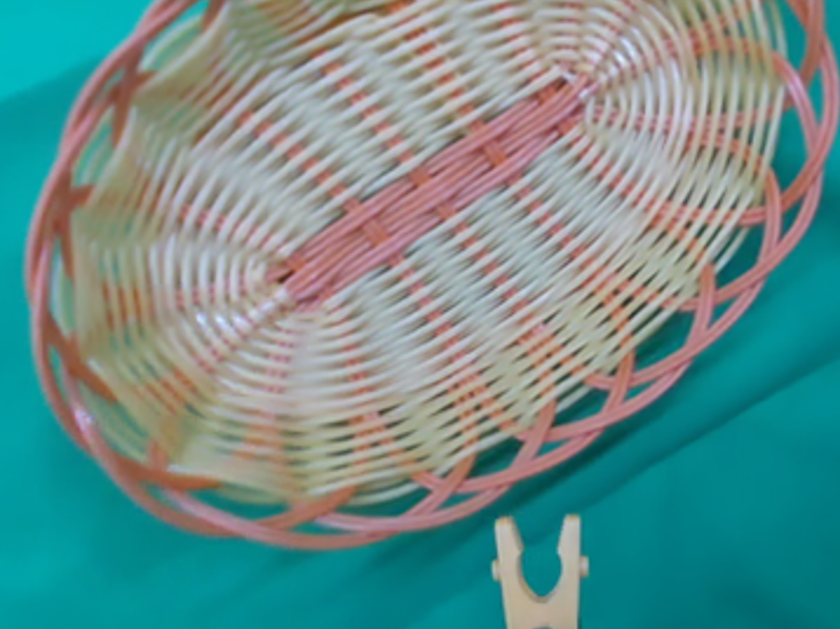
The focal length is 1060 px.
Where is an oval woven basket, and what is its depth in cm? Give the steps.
Position in the image: (418, 217)
Edges: (29, 266), (775, 266)
Size in pixels = 775 - 29 = 746 px
Real size ~ 18.4 cm
Depth = focal length * real size / size in pixels = 1060 * 18.4 / 746 = 26.1 cm
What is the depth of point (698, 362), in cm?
33.2
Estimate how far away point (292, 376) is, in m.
0.280
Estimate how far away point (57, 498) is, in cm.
27.5
